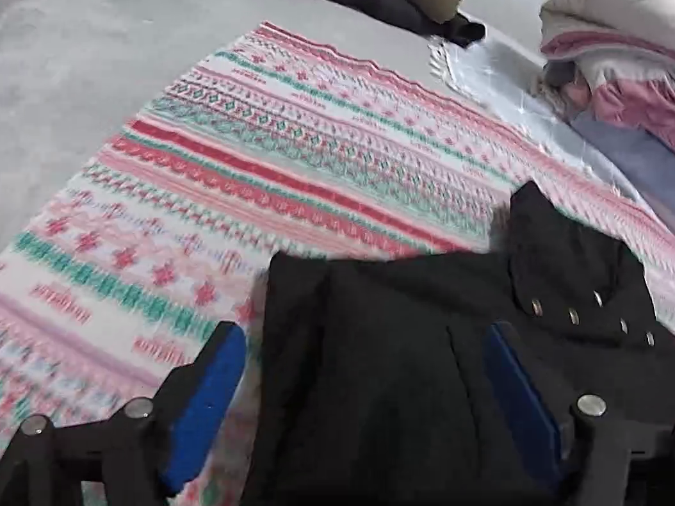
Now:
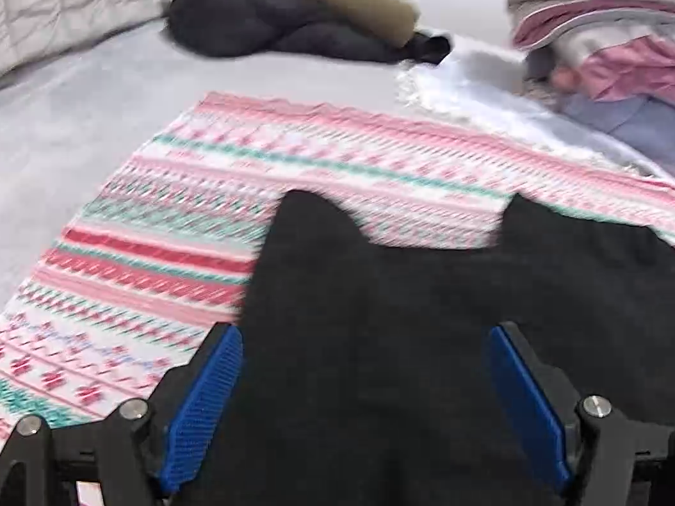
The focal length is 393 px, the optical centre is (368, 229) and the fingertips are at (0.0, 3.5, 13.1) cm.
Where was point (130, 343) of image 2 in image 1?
[203, 234]
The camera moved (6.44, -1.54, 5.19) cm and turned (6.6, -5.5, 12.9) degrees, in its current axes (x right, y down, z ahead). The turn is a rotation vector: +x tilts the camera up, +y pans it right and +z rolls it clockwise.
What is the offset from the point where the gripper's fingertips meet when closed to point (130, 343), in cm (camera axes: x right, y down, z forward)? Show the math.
Match in image 1: (203, 234)
Lens distortion: too large to triangulate
Depth ≈ 19.7 cm
Right of the camera ≈ -14.3 cm
Down from the camera ≈ 6.9 cm
Offset = (right, down, depth) − fingertips = (-14.3, 6.9, 19.7) − (0.0, 3.5, 13.1) = (-14.3, 3.4, 6.6) cm
Between the fingers? no
